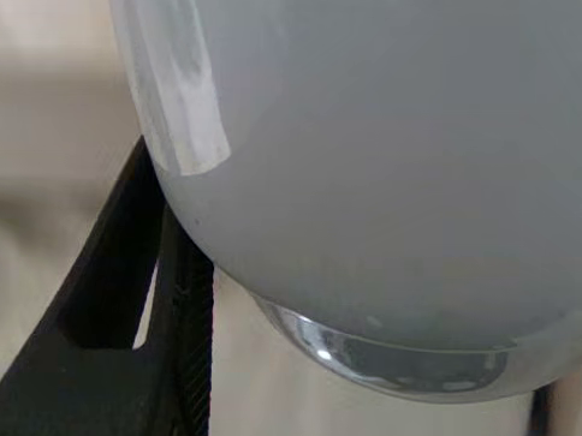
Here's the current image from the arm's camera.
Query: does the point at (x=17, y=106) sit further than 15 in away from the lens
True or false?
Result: true
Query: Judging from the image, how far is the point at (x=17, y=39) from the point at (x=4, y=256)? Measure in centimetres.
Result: 37.4 cm
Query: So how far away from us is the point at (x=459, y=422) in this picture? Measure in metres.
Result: 0.719 m
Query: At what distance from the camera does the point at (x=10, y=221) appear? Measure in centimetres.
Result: 79.8 cm
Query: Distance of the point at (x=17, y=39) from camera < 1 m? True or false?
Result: true
